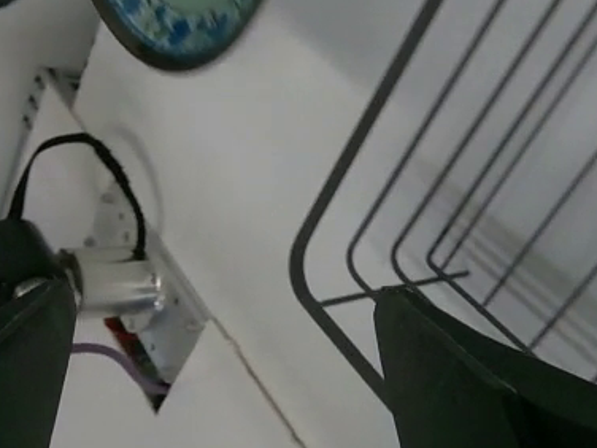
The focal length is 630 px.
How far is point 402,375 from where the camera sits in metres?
0.13

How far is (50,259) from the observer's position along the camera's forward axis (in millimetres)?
488

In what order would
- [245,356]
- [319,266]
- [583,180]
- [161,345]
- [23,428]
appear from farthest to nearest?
[161,345] → [245,356] → [319,266] → [583,180] → [23,428]

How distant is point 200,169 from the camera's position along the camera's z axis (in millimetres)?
536

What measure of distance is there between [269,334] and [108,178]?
0.26 meters

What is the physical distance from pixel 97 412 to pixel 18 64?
0.44 metres

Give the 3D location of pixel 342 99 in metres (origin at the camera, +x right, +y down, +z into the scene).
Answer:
(0.029, -0.085, 0.430)

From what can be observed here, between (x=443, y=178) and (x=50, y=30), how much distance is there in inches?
23.06

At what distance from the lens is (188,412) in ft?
1.79

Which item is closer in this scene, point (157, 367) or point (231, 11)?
point (231, 11)

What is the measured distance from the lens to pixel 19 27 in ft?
2.38

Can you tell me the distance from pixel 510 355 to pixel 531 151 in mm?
262

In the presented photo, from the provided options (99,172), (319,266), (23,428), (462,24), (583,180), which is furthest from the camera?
(99,172)

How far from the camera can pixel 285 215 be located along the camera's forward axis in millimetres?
469

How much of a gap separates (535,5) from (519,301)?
6.18 inches

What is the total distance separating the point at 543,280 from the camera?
1.113 ft

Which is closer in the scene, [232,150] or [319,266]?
[319,266]

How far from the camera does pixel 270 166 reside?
0.48 meters

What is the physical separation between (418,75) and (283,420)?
0.868 ft

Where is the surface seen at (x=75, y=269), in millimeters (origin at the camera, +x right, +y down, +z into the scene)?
(-191, 39, 519)

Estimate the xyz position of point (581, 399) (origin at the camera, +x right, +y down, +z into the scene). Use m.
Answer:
(0.037, 0.023, 0.086)

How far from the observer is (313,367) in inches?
17.74

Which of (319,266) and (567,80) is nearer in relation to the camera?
(567,80)
